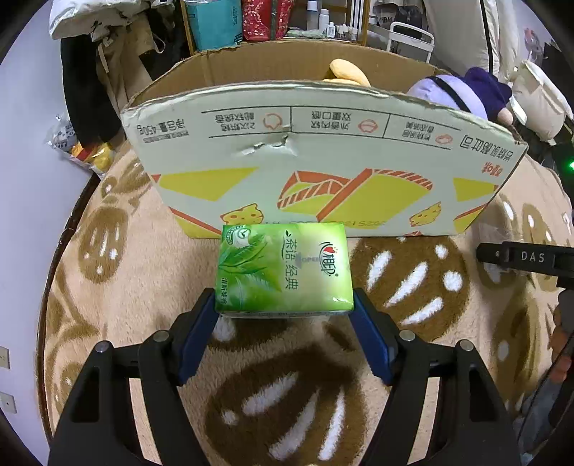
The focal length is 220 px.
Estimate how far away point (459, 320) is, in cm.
12.7
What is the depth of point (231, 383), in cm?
11.4
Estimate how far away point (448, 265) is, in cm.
15.0
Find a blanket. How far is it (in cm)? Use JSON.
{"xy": [278, 392], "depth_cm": 11.1}
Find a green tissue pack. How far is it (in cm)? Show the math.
Position in the image: (290, 269)
Opposite edges: (217, 272), (349, 268)
Span in the image = √((349 - 217)² + (272 - 268)²) = 132 px
Real span ≈ 7.0 cm
Distance = focal length × real span / span in the image = 220 × 7.0 / 132 = 11.7 cm
